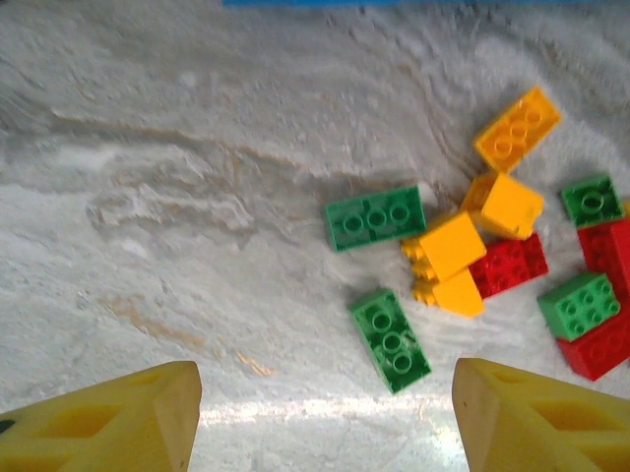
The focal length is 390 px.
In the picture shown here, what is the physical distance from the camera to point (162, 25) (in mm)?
250

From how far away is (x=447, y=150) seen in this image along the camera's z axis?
28.3 cm

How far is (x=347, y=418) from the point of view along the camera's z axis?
0.902 feet

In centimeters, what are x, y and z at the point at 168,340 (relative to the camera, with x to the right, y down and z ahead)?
(-10.0, 6.9, 25.4)

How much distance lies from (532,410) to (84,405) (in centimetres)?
8.0

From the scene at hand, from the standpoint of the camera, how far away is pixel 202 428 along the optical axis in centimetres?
25.9

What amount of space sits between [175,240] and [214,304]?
0.049 m

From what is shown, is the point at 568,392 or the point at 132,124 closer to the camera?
the point at 568,392

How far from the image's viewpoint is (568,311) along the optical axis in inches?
11.04

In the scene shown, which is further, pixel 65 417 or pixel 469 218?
pixel 469 218

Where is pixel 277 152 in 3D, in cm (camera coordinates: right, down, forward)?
(-2.9, -5.7, 26.3)

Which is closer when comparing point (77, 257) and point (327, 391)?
point (77, 257)

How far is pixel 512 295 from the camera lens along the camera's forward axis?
294 mm

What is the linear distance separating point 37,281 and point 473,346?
303 millimetres

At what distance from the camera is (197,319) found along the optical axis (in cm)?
25.7

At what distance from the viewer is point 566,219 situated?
300mm

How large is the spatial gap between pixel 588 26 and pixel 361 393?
33.3 centimetres

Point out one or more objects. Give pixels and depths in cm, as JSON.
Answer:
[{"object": "green six-stud brick", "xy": [391, 339], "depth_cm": 26.4}]
